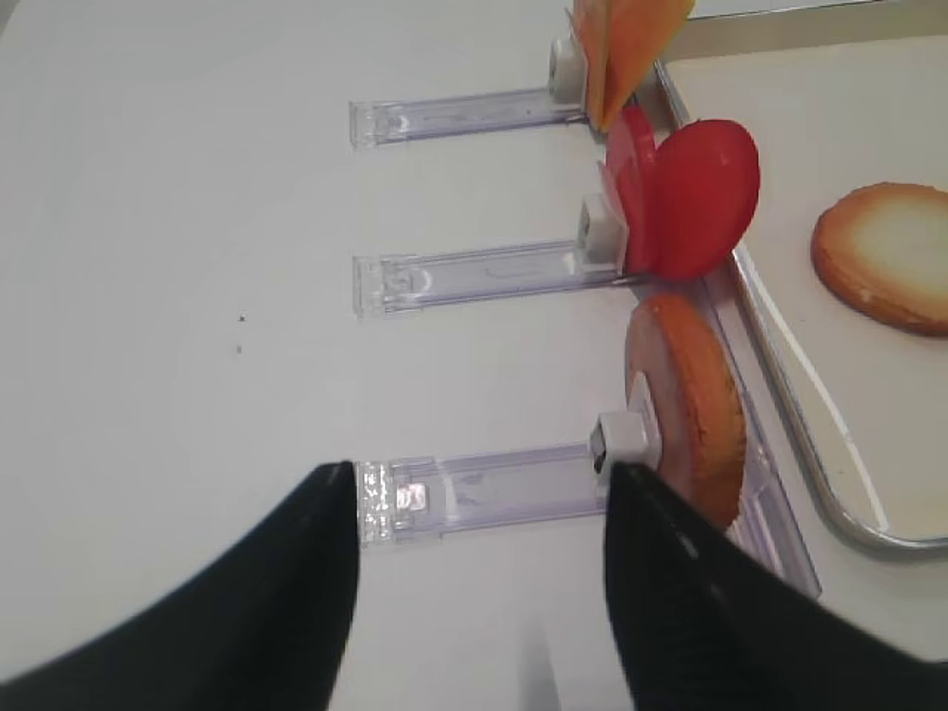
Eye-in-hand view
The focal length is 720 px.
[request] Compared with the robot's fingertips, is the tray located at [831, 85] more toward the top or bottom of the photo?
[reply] top
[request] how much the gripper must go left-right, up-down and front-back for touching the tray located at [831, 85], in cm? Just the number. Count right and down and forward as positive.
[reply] [21.8, -4.2, 35.9]
